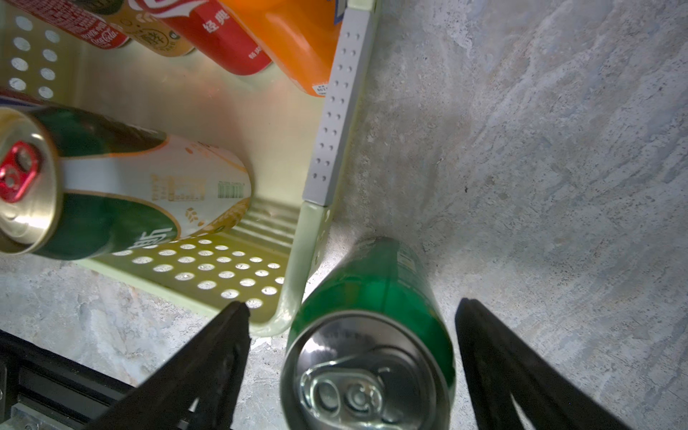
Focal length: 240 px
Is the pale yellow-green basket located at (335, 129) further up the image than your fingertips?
yes
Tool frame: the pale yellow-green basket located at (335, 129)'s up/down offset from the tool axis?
6.9 cm up
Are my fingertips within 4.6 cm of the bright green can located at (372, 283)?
yes
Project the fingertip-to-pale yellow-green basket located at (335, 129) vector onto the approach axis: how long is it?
5.6 cm
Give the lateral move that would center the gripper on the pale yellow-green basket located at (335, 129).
1.1 cm left
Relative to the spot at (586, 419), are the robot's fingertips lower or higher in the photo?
higher
